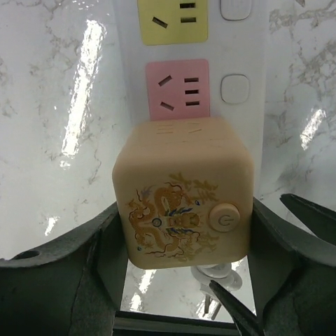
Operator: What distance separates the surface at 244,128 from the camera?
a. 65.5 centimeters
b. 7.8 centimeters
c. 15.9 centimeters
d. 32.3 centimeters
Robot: c
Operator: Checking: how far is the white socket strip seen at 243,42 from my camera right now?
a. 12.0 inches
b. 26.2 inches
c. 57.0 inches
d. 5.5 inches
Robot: d
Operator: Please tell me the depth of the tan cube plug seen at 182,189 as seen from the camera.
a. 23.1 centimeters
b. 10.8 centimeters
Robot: b
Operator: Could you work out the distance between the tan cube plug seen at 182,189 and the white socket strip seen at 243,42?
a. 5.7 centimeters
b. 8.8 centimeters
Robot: b
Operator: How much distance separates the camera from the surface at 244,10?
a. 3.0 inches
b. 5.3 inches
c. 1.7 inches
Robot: b
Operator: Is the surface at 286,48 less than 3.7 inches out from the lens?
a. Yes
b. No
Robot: b
